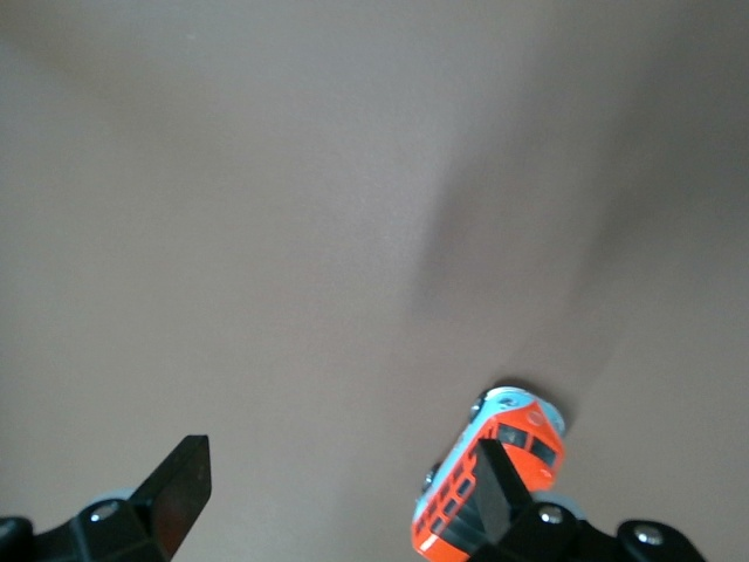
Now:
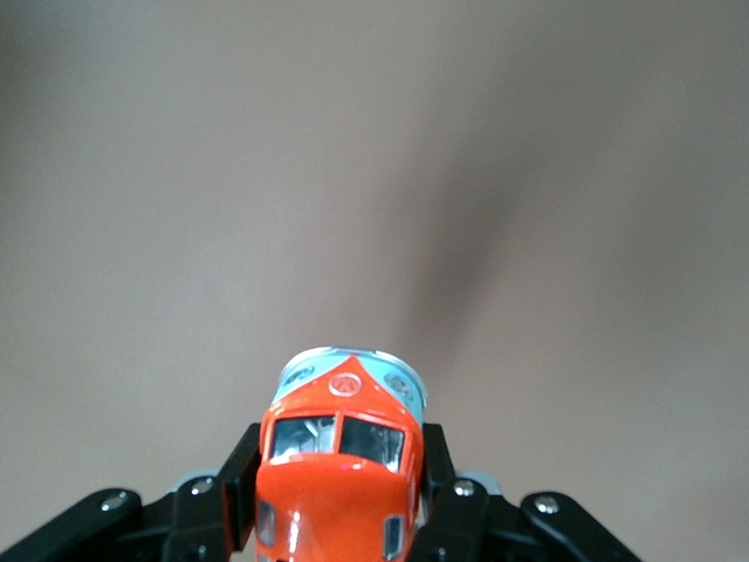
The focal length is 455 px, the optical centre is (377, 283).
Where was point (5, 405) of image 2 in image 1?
[58, 114]
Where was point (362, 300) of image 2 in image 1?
out of view
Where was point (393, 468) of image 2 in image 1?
moved
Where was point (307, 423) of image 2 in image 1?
moved
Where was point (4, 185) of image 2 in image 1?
out of view
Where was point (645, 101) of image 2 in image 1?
out of view
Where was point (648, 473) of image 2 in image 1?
out of view
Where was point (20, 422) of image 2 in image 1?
[77, 135]
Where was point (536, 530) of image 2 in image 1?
on the gripper
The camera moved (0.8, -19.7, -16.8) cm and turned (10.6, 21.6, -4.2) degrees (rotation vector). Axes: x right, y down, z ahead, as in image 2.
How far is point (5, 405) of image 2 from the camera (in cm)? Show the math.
Same point in image 1: (58, 114)
Lens distortion: small
With the camera's turn undone = (58, 114) rotated by (-10.6, -21.6, 4.2) degrees = (-249, 114)
Shift in y = 114 - 405 = -291 px
Pixels from centre = 114 - 283 = -169 px
Depth = (focal length × move down - pixels from centre × move ahead) / shift = (455 × (-19.7) - (-169) × (-16.8)) / (-291) = (-8963.5 - 2839.2) / (-291) = -11802.7 / (-291) = 40.6 cm
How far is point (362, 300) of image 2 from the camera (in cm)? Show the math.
Same point in image 1: out of view, so can't triangulate
Depth ≈ 40.8 cm
